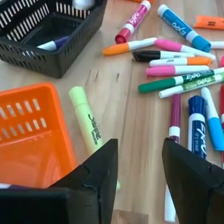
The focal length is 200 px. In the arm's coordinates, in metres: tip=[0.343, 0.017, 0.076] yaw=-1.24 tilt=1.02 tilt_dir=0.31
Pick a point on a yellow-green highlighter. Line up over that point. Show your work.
Yellow-green highlighter: pixel (87, 122)
Going straight down, the gripper lands at: (132, 196)
Offset right in the image: about -0.044 m
Offset up in the image: about 0.064 m
Image right, in the arm's axes = (cos(yaw), sin(yaw)) = (cos(-1.24), sin(-1.24)) = (0.325, -0.946)
Image up, in the arm's axes = (-sin(yaw), cos(yaw)) = (0.946, 0.325)
Move = offset right * image right + offset up * image up = -0.044 * (0.325, -0.946) + 0.064 * (0.946, 0.325) = (0.046, 0.062) m
Goal = tip + move = (0.343, 0.017) + (0.046, 0.062) = (0.389, 0.079) m
Distance to move = sqrt(0.046^2 + 0.062^2) = 0.077 m
Lined up already (within 0.02 m)? 0.077 >= 0.02, so no
